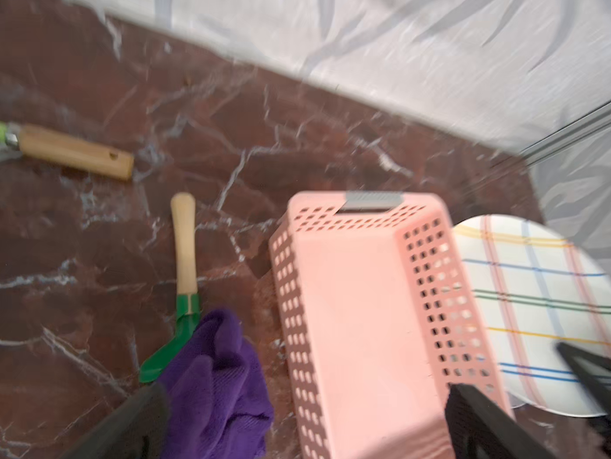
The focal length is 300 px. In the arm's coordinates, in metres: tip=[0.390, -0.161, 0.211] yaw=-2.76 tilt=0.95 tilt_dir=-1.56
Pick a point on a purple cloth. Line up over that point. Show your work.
Purple cloth: at (224, 364)
Where the gripper would land: (221, 381)
Gap right in the image ~ 0.003 m
Gap up in the image ~ 0.011 m
Image right, in the arm's axes = (cos(yaw), sin(yaw)) = (cos(-2.76), sin(-2.76)) = (-0.928, -0.372)
Image up, in the arm's axes = (-sin(yaw), cos(yaw)) = (0.372, -0.928)
Move = gap right * image right + gap up * image up = 0.003 * (-0.928, -0.372) + 0.011 * (0.372, -0.928) = (0.001, -0.011) m
Goal = tip + move = (0.390, -0.161) + (0.001, -0.011) = (0.391, -0.172) m
Length of the move = sqrt(0.001**2 + (-0.011)**2) = 0.011 m
Lined up to begin with (within 0.02 m)? 0.011 < 0.02, so yes
